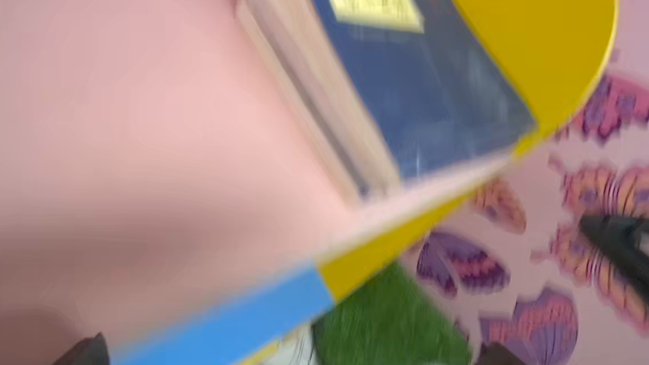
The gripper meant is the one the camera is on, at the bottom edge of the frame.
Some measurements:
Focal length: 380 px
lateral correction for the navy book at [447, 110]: right
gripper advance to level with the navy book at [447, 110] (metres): 0.131
